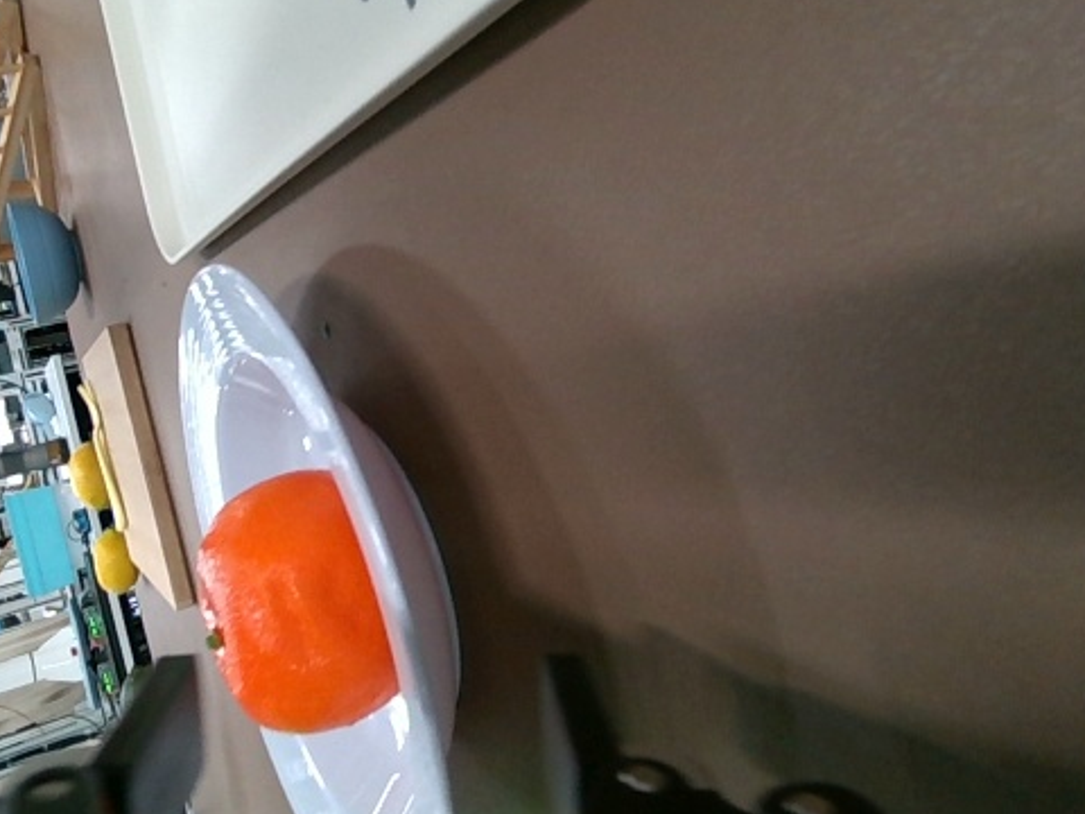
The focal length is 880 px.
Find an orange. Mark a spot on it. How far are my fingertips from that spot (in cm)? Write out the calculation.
Where the fingertips would meet: pixel (370, 688), depth ≈ 16.4 cm
Orange: pixel (292, 600), depth ≈ 22.4 cm
Forward = object depth - fingertip depth = 22.4 - 16.4 = 6.0 cm
Right of the fingertips ≈ -2.4 cm
Down from the fingertips ≈ -0.1 cm
Straight-line distance = sqrt(forward^2 + right^2 + down^2) = sqrt(6.0^2 + (-2.4)^2 + (-0.1)^2) = 6.5 cm
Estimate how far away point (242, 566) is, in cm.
23.3
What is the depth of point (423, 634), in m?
0.198
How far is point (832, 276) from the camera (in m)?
0.114
